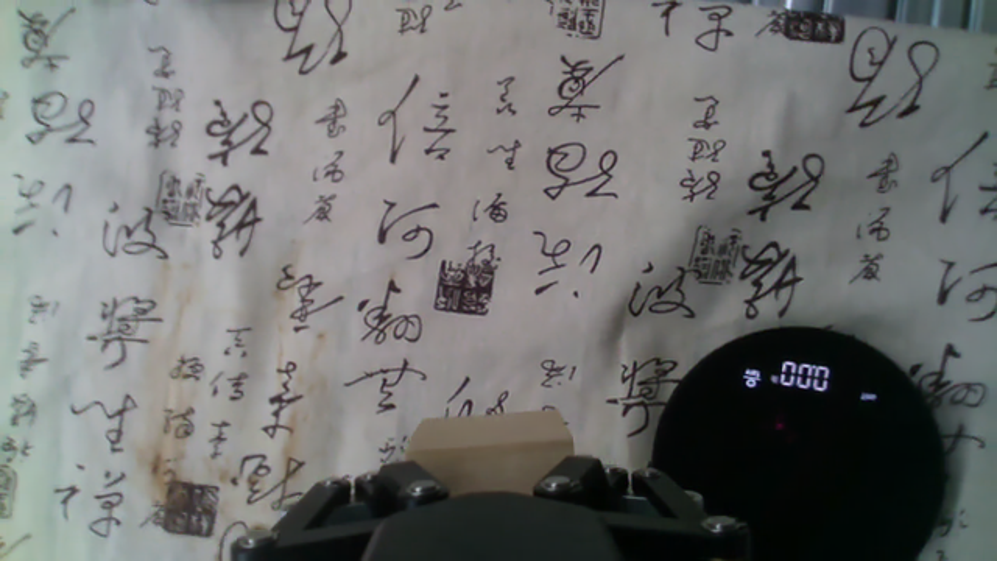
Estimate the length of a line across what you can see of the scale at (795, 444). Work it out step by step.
True span: about 14.3 cm
Opposite edges: (655, 444), (941, 444)
Apparent span = 941 - 655 = 286 px
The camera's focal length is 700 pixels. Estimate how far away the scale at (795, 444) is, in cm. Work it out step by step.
Depth = focal length * true span / apparent span = 700 * 14.3 / 286 = 35.0 cm
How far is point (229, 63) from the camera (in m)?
0.40
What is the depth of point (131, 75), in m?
0.41
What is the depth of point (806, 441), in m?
0.36
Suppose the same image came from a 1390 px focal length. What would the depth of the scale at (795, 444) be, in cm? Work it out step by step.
Depth = focal length * true span / apparent span = 1390 * 14.3 / 286 = 69.5 cm
